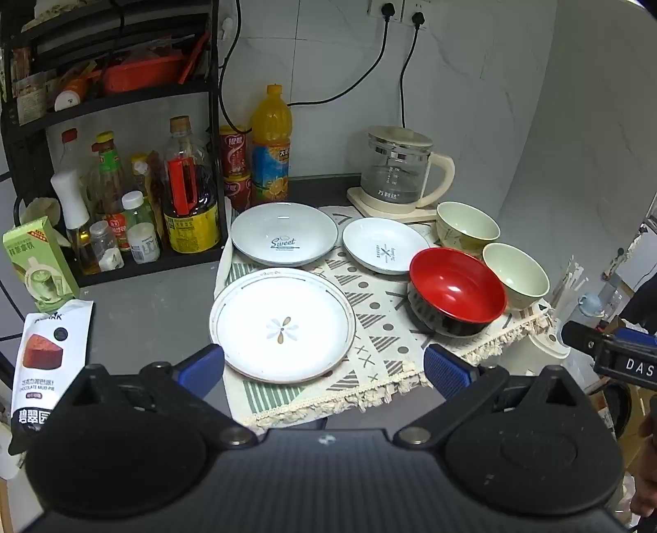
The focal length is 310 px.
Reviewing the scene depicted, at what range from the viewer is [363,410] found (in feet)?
1.214

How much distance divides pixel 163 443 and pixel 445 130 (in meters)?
0.938

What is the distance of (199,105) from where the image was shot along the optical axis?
1.628 feet

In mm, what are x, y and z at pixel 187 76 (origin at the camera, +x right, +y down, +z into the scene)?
(-193, -276, 330)

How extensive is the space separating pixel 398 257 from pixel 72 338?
57.6cm

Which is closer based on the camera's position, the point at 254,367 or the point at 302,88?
the point at 254,367

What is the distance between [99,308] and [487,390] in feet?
1.761

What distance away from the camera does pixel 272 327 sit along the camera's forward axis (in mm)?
416

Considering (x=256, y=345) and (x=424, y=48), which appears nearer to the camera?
(x=256, y=345)

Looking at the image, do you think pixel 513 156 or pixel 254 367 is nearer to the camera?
pixel 254 367

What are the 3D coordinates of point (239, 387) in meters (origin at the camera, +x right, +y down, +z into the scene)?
(-0.104, 0.137, 0.343)

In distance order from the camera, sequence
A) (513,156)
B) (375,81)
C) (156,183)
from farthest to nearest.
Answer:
(513,156) → (375,81) → (156,183)

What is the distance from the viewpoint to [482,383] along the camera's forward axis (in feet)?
0.262

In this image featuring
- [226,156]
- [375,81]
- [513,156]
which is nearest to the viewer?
[226,156]

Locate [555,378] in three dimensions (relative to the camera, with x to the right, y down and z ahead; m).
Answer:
(0.075, 0.034, 0.075)

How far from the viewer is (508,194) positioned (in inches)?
42.66

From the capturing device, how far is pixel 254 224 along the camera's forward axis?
0.575 meters

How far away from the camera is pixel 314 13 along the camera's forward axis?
1.483 ft

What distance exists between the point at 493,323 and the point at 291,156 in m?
0.554

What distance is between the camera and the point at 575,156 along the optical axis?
2.458 ft

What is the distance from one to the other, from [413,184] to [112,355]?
641 millimetres

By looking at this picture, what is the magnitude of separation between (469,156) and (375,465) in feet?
3.405

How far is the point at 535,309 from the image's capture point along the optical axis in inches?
20.31
